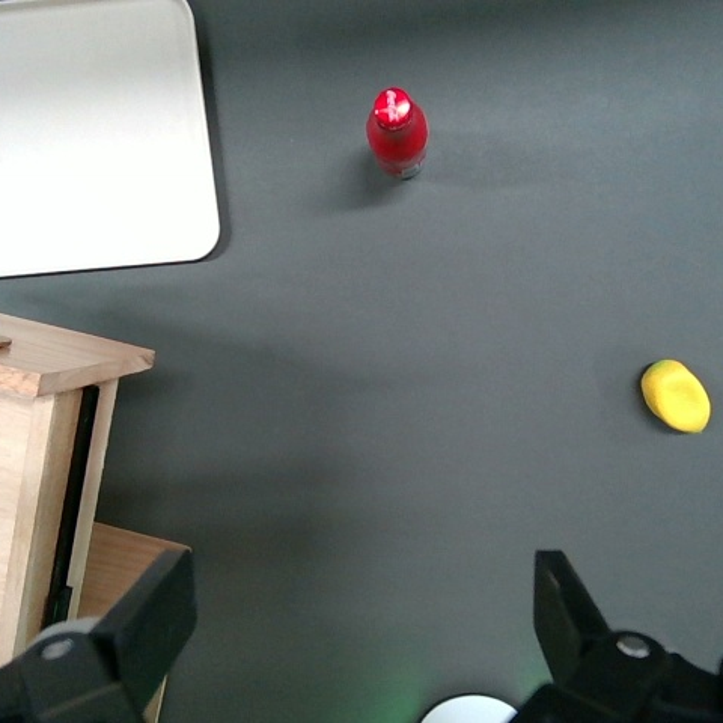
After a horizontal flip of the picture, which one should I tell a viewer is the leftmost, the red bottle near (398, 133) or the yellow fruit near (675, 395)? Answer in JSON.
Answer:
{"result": "the yellow fruit"}
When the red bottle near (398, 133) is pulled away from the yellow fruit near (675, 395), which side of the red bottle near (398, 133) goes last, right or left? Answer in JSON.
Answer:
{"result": "right"}
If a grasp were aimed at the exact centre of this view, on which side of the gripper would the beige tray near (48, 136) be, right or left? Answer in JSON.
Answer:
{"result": "left"}
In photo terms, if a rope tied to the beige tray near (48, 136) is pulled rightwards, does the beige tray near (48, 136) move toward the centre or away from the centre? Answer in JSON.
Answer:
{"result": "toward the centre"}
